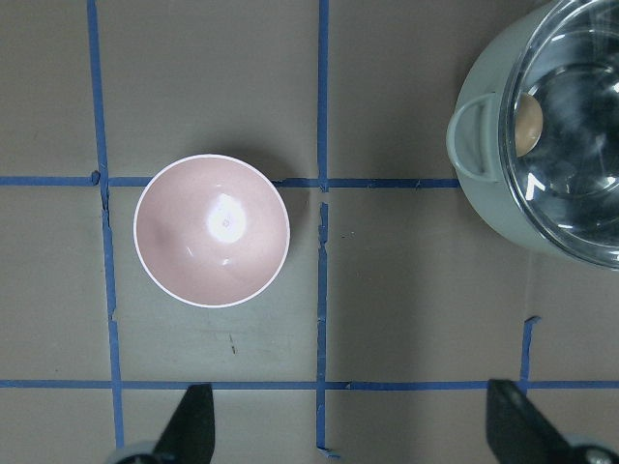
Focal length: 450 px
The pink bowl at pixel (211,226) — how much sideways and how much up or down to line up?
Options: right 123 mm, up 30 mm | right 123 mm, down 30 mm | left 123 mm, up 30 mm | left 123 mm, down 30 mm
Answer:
left 123 mm, up 30 mm
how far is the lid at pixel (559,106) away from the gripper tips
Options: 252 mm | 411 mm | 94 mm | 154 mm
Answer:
411 mm
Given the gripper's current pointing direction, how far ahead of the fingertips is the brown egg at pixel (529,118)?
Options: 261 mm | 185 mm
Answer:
261 mm
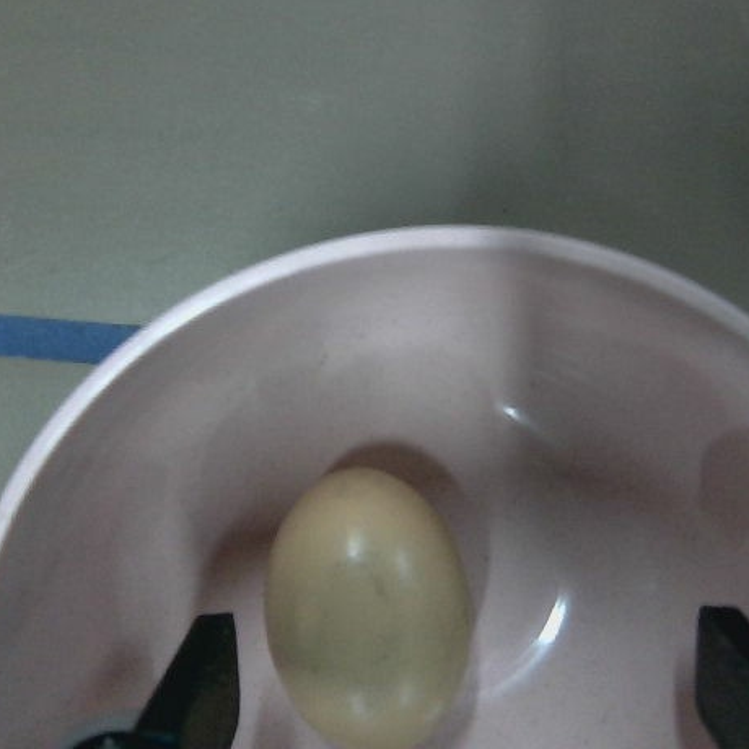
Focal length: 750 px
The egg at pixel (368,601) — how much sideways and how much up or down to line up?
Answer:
left 19 mm, up 13 mm
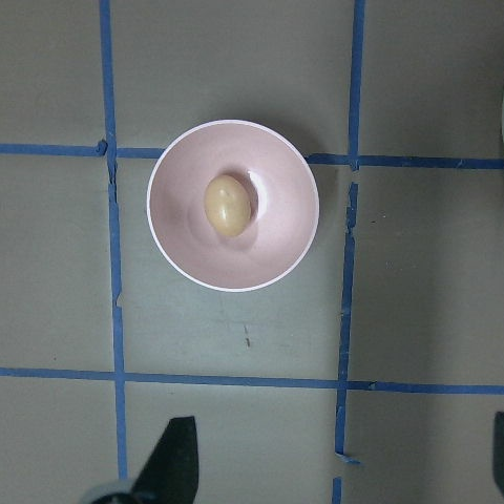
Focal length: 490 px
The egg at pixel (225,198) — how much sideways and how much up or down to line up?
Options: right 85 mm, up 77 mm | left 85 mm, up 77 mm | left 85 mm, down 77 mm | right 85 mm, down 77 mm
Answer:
left 85 mm, up 77 mm
